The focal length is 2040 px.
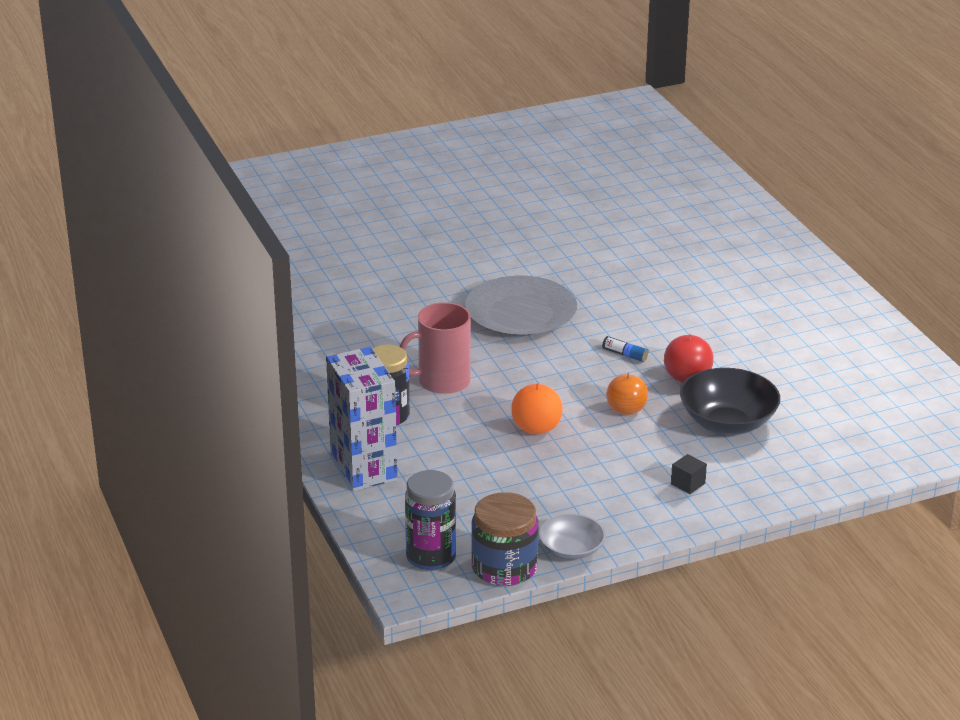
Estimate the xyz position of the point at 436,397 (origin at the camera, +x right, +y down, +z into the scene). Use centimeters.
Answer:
(-6.5, 5.6, 305.0)

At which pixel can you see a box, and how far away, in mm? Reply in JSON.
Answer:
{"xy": [362, 418], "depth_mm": 2795}

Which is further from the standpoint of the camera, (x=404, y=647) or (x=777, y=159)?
(x=777, y=159)

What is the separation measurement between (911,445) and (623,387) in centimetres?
42.4

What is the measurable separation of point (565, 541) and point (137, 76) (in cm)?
85.0

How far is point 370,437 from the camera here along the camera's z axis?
2.817m

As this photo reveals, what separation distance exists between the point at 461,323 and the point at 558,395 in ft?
0.674

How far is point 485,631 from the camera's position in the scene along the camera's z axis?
141.42 inches

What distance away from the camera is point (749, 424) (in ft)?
9.577

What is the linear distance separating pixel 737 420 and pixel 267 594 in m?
0.768

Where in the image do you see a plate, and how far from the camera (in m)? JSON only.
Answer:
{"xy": [521, 304], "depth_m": 3.263}

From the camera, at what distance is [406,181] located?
3615 mm

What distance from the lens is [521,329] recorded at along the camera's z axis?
3200 mm

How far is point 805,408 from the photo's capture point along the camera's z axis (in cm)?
302.8

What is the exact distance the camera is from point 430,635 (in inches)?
141.06

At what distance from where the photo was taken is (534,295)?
10.770ft

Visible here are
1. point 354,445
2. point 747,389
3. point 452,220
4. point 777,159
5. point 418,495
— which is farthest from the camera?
point 777,159

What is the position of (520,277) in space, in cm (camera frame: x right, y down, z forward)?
(6.6, -13.4, 330.5)

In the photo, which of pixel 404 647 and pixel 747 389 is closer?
pixel 747 389
